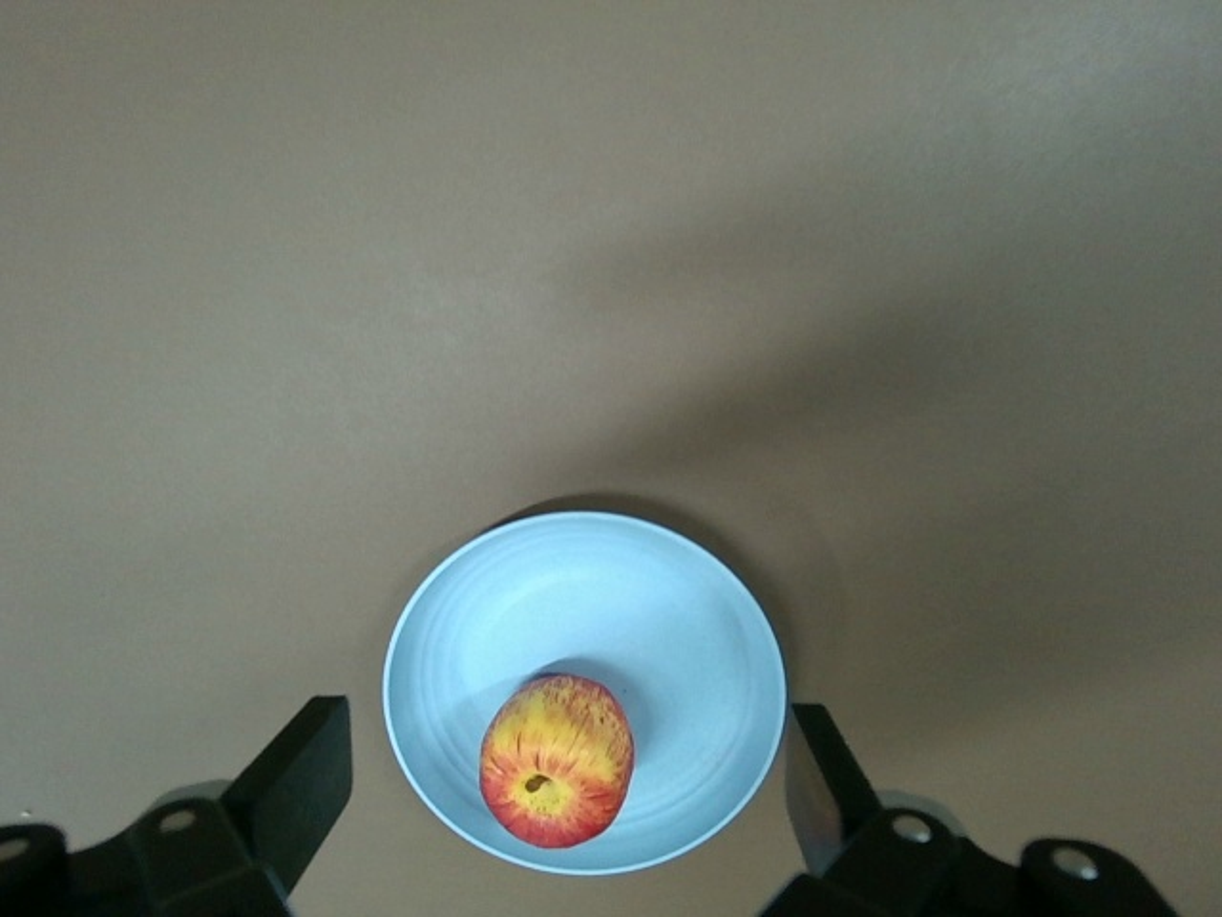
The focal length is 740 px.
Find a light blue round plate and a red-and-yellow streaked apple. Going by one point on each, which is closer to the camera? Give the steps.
Light blue round plate: at (571, 595), depth ≈ 37.4 cm
Red-and-yellow streaked apple: at (556, 759), depth ≈ 32.6 cm
Comparison: 32.6 < 37.4
Closer: red-and-yellow streaked apple
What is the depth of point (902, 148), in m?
0.328
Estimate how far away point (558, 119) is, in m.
0.327
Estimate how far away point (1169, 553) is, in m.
0.368
